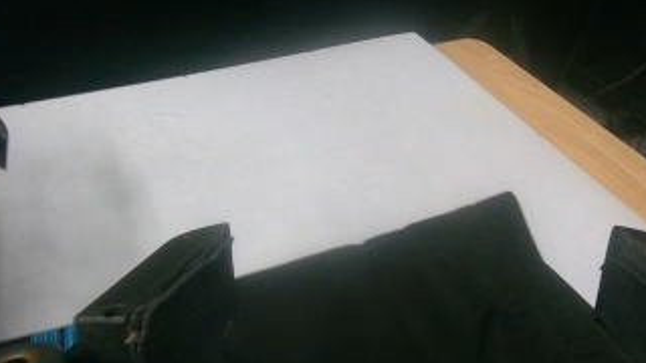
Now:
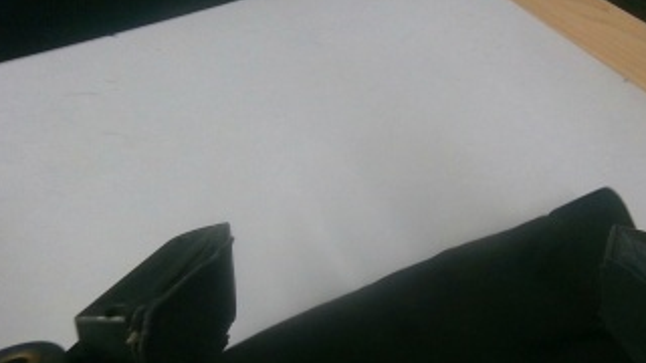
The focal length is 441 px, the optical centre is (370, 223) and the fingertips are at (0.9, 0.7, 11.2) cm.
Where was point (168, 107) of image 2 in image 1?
[229, 128]
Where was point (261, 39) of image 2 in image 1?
[292, 86]
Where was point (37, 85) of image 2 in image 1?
[135, 106]
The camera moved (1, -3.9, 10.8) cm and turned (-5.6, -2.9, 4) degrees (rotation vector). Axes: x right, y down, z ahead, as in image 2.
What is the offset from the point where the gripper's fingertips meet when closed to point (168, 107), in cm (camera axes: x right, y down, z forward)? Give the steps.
Same point in image 1: (229, 128)
Lens distortion: small
Without the rotation = (229, 128) rotated by (5.6, 2.9, -4) degrees = (242, 93)
Disparity in x = 242 − 168 = 74 px
Pixels from centre = 242 − 370 = -128 px
Depth = (focal length × move right − pixels from centre × move ahead) ÷ disparity = (441 × 1 − (-128) × 10.8) ÷ 74 = (441 − (-1382.4)) ÷ 74 = 1823.4 ÷ 74 = 24.6 cm
Right of the camera = (x − centre x) × depth ÷ focal length = (168 − 370) × 24.6 ÷ 441 = -11.3 cm
Down from the camera = (y − centre y) × depth ÷ focal length = (107 − 223) × 24.6 ÷ 441 = -6.5 cm
Offset = (right, down, depth) − fingertips = (-11.3, -6.5, 24.6) − (0.9, 0.7, 11.2) = (-12.2, -7.2, 13.4) cm
If I closed now, would that point be between the fingertips? no
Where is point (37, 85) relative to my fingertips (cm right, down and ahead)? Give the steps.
Same point in image 1: (135, 106)
Lens distortion: small
Without the rotation = (135, 106) rotated by (5.6, 2.9, -4) degrees = (148, 78)
Disparity in x = 148 − 37 = 111 px
Pixels from centre = 148 − 370 = -222 px
Depth = (focal length × move right − pixels from centre × move ahead) ÷ disparity = (441 × 1 − (-222) × 10.8) ÷ 111 = (441 − (-2397.6)) ÷ 111 = 2838.6 ÷ 111 = 25.6 cm
Right of the camera ≈ -19.6 cm
Down from the camera ≈ -8.1 cm
Offset = (right, down, depth) − fingertips = (-19.6, -8.1, 25.6) − (0.9, 0.7, 11.2) = (-20.5, -8.8, 14.4) cm
If I closed now, would that point be between the fingertips? no
